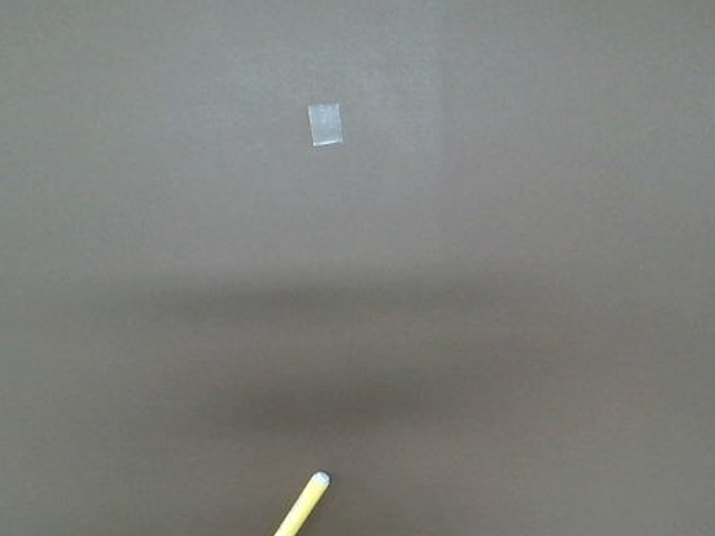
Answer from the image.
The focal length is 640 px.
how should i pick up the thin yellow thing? grip it gently across its narrow width so it doesn't roll or slip away.
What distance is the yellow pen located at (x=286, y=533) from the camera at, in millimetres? 551
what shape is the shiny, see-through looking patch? it's roughly rectangular.
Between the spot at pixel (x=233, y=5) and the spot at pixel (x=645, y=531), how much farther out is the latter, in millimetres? 78
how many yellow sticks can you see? there's just one yellow stick.
